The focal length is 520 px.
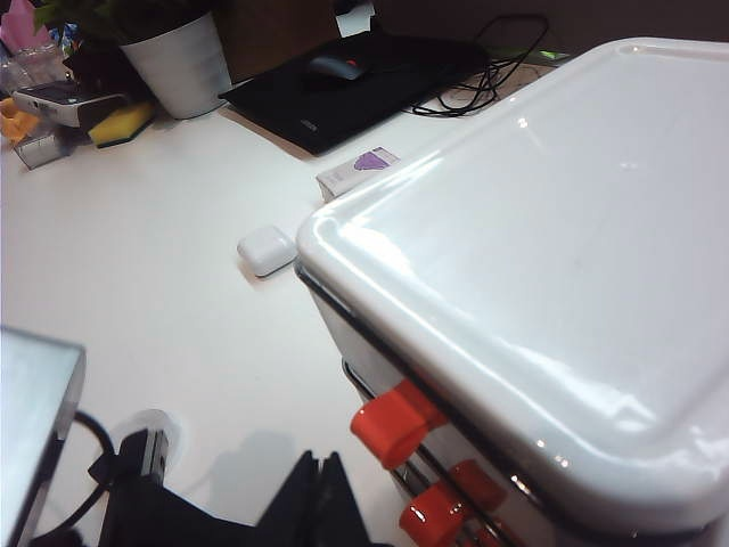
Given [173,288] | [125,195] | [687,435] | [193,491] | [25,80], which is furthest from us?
[25,80]

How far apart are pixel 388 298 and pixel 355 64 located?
2.186 ft

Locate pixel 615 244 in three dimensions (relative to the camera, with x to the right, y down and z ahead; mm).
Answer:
(58, -7, 124)

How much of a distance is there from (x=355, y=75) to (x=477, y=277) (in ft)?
2.100

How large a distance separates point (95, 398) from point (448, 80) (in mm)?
532

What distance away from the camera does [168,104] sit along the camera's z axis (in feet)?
2.940

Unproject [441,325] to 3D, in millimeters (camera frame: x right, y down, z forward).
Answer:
(16, 12, 119)

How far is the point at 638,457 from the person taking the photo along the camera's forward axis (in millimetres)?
85

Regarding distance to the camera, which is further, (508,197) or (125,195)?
(125,195)

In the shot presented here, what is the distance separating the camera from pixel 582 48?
56.1cm

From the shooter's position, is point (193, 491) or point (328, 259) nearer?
point (328, 259)

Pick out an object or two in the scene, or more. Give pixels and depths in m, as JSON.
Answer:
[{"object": "white plant pot", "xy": [178, 63], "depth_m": 0.842}, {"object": "mouse", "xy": [334, 66], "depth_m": 0.728}]

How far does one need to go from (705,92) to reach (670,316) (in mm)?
105

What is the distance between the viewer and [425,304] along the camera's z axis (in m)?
0.126

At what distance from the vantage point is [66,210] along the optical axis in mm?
715

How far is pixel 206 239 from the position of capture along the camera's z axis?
0.537 metres

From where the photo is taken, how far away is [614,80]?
0.631ft

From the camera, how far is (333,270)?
5.86 inches
